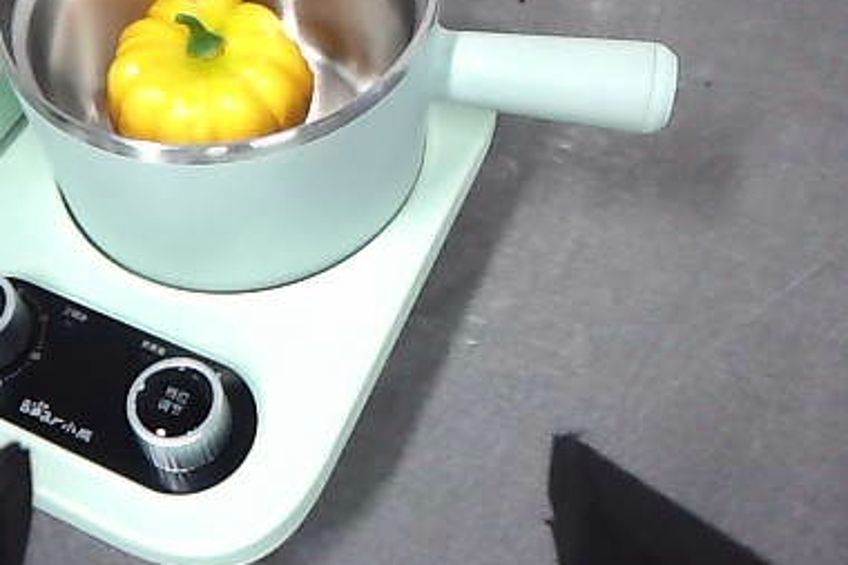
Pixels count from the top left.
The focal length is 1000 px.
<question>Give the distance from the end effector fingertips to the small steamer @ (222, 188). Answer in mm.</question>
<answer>206 millimetres.</answer>
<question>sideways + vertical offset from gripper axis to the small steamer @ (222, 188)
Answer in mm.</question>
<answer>It's 21 millimetres left and 32 millimetres down.</answer>
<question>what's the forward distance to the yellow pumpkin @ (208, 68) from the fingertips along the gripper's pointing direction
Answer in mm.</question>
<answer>268 millimetres ahead.</answer>
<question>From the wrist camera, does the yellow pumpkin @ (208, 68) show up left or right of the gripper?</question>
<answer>Confirmed: left.</answer>
